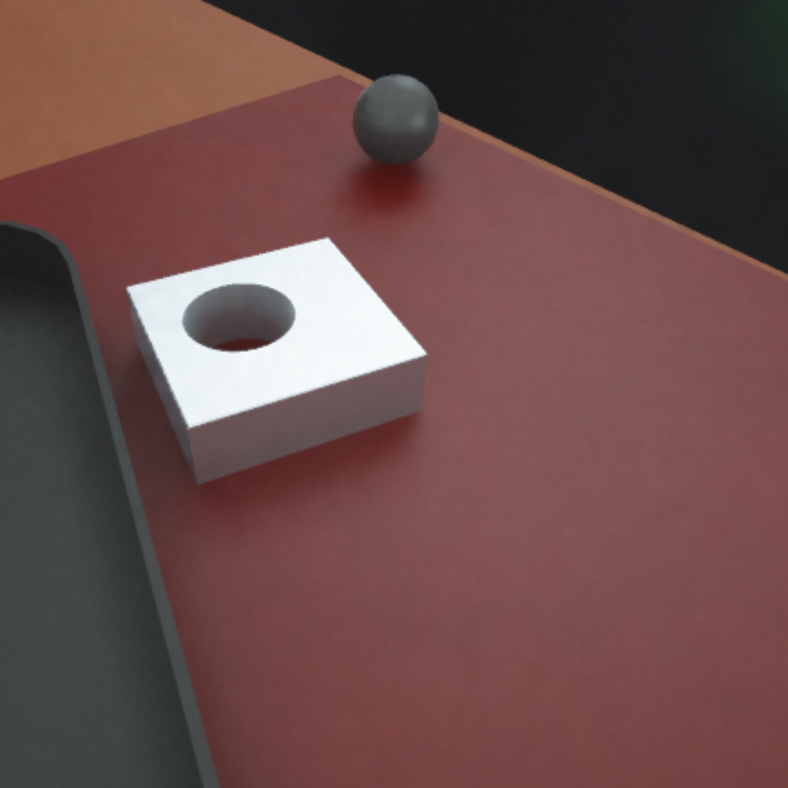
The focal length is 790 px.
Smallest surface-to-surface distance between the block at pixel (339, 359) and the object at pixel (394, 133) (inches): 4
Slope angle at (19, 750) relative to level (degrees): 0
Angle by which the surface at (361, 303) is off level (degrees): 0
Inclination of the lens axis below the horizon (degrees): 43
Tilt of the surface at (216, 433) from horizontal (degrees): 90
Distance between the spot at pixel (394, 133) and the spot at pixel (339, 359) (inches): 6
